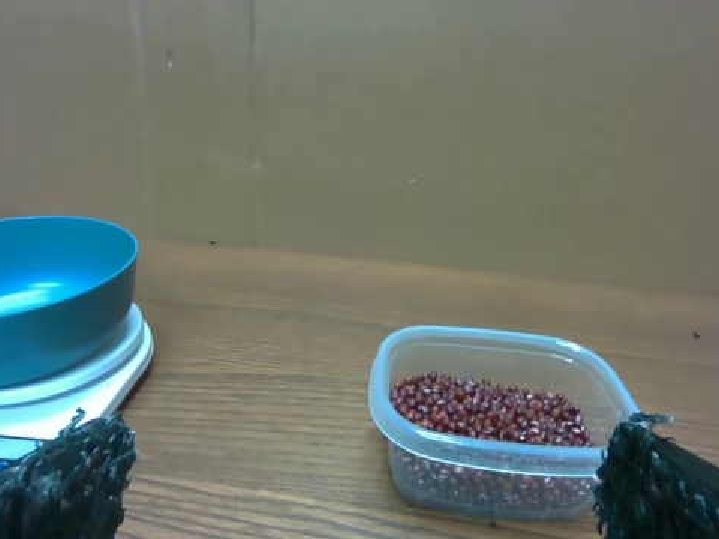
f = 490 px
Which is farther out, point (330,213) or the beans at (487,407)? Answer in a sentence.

My answer is point (330,213).

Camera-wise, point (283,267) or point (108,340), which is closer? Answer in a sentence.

I'd say point (108,340).

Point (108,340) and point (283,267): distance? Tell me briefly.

26.5 cm or so.

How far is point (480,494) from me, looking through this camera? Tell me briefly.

Depth: 27.6 cm.

